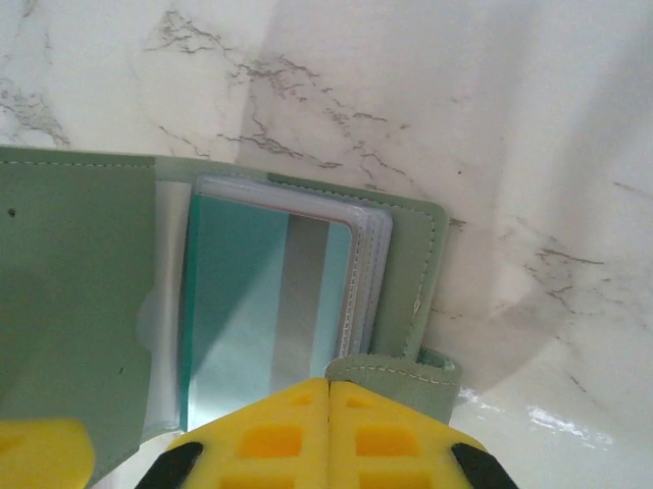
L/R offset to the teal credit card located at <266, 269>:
left by 0.02 m
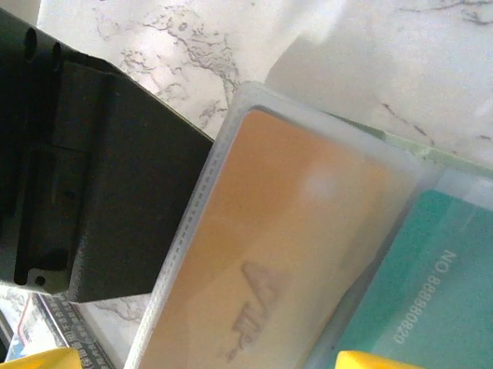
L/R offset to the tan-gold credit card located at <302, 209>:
right by 0.02 m
